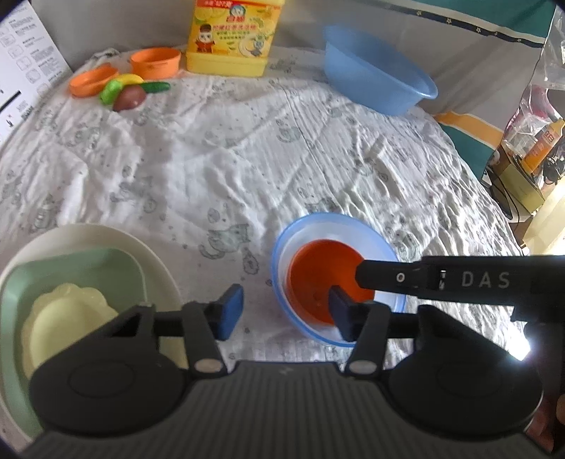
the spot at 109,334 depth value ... 6.9 cm
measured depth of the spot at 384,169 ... 34.9 cm
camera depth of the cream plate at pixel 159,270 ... 16.7 cm
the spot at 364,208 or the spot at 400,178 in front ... the spot at 364,208
